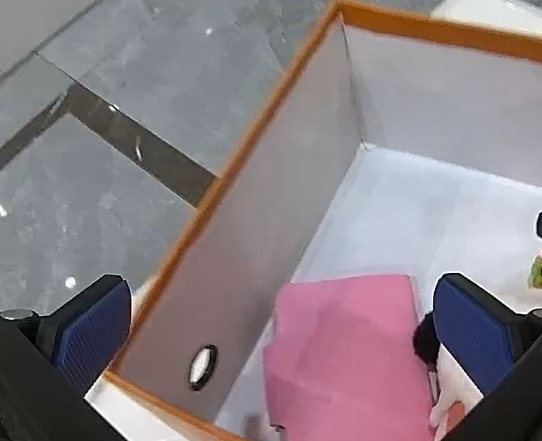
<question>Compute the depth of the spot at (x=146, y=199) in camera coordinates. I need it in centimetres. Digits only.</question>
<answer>94.5</answer>
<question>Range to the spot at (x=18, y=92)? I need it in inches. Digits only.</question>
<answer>46.7</answer>
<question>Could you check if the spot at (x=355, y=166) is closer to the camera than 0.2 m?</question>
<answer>no</answer>
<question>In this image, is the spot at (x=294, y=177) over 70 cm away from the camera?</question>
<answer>no</answer>
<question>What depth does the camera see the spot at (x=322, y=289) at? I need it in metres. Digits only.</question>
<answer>0.308</answer>
